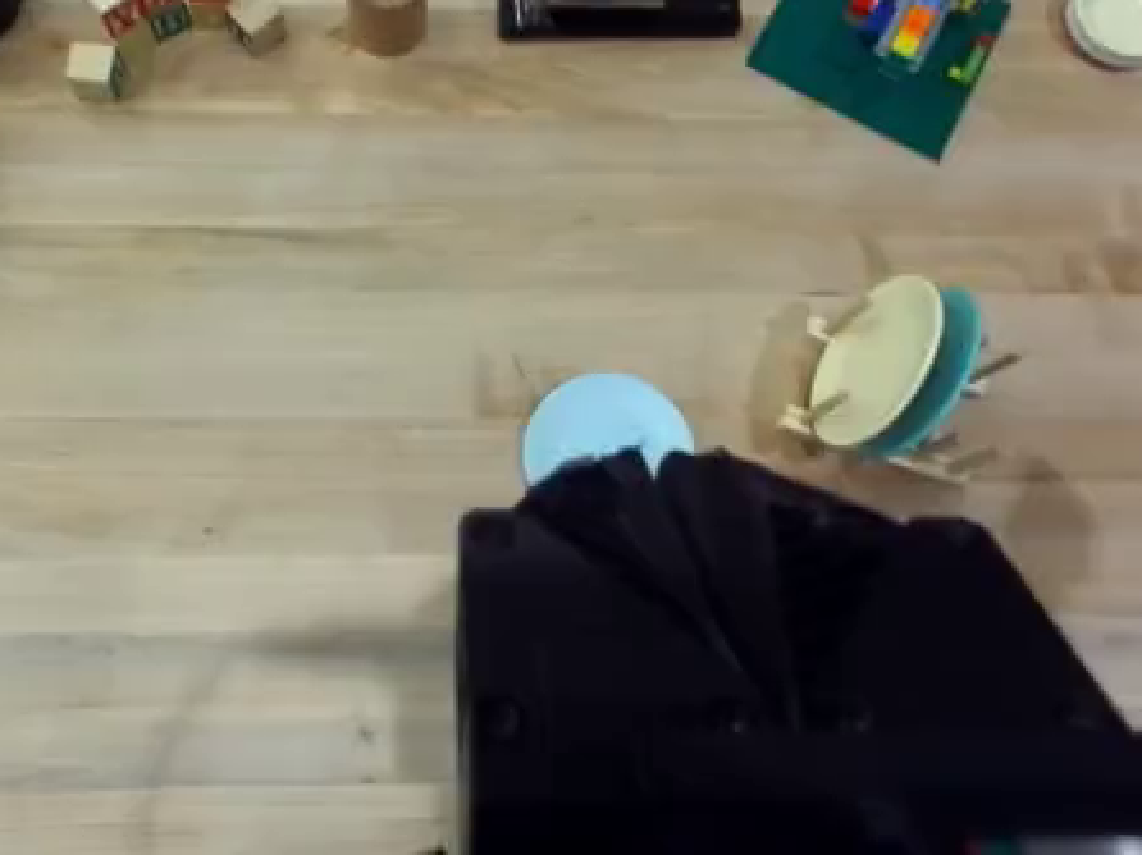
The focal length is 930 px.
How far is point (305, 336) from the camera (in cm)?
63.9
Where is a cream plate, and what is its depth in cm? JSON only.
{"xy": [884, 346], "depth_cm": 57.5}
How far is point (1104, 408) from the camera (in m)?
0.652
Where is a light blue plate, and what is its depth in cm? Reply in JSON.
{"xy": [605, 415], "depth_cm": 63.0}
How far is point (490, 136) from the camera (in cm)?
68.6
